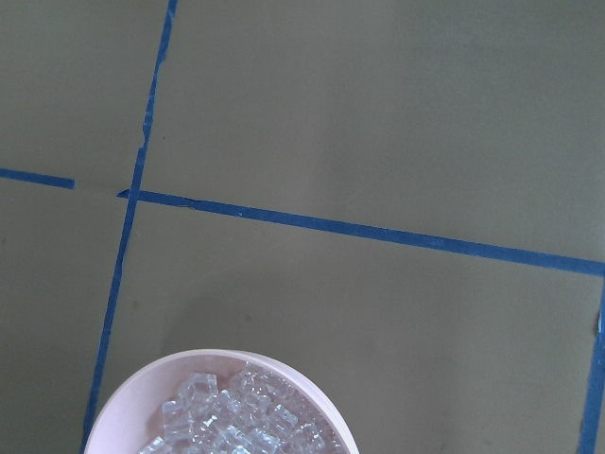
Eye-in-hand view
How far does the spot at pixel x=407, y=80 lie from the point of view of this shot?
359 millimetres or so.
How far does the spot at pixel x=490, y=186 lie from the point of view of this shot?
336 millimetres or so.
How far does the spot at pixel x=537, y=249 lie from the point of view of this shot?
323 millimetres or so.
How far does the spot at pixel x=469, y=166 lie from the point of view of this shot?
341 millimetres or so.
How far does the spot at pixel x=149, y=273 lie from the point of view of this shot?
409 millimetres or so.
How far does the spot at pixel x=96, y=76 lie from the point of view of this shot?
446 millimetres or so.
